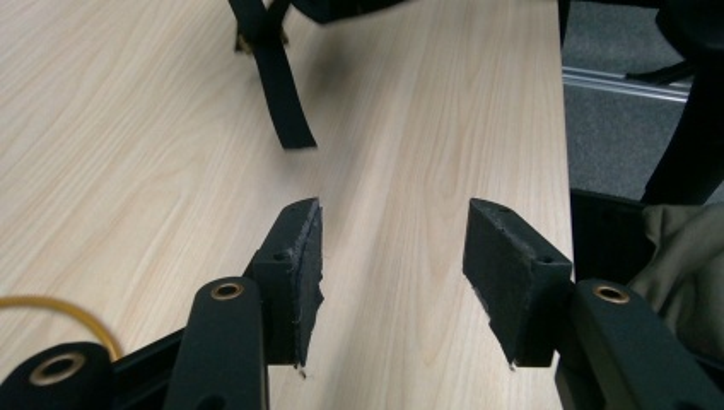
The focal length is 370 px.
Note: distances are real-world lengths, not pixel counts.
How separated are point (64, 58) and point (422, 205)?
318 millimetres

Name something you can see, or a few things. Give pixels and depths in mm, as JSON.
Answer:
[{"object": "strap", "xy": [282, 94], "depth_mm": 183}]

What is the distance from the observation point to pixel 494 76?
279 mm

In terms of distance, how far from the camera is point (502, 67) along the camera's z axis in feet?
0.934

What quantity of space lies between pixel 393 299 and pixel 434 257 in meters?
0.033

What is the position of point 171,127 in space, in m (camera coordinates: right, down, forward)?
(-0.134, -0.055, 0.258)

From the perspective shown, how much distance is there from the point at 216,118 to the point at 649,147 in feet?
4.264

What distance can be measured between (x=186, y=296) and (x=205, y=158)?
0.094 metres

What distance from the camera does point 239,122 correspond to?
0.851ft

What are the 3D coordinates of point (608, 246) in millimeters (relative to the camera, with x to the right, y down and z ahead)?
(222, 37, 332)

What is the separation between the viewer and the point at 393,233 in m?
0.210

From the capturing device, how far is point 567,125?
1.163 metres

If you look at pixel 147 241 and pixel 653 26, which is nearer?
pixel 147 241

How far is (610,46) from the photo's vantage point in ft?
4.507

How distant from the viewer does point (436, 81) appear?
0.277 metres

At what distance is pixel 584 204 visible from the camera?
369mm

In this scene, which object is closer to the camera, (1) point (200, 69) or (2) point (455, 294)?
(2) point (455, 294)

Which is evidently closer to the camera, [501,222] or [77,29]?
[501,222]
